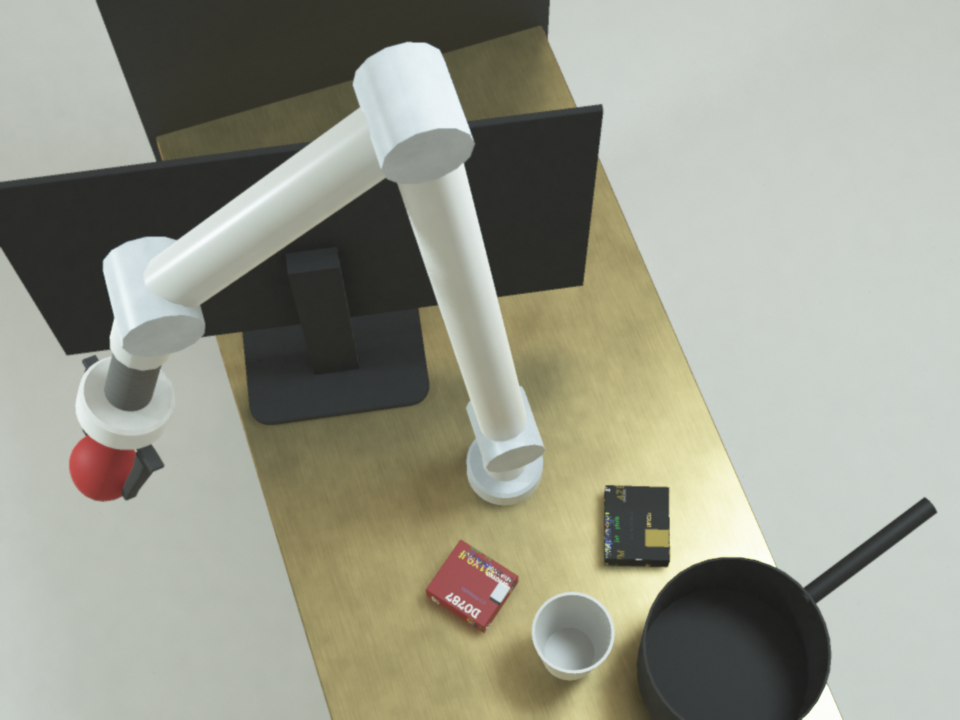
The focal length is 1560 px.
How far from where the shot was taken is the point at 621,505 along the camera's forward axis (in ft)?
5.970

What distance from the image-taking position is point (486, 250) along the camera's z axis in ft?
5.692

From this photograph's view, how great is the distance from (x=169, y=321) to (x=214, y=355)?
5.247 ft

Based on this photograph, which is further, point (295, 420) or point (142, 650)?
point (142, 650)

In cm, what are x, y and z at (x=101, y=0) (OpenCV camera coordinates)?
(-43.3, -41.1, 179.0)

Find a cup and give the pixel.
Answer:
(572, 634)

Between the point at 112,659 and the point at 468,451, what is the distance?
1.047 metres

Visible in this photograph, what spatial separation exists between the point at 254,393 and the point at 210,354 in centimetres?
95.9

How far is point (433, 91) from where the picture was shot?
1.090m

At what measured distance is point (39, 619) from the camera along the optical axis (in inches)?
103.77

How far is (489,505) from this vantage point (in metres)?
1.849

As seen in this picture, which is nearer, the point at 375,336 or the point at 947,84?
the point at 375,336

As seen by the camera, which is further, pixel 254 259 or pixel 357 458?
pixel 357 458

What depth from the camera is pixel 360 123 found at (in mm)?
1114

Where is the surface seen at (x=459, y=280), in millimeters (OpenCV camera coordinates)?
(-17, -67, 1318)

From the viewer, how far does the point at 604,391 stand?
190.7cm

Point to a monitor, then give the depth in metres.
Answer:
(319, 269), 1.663 metres

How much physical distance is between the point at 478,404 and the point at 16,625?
1.347m

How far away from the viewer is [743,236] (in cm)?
292.2
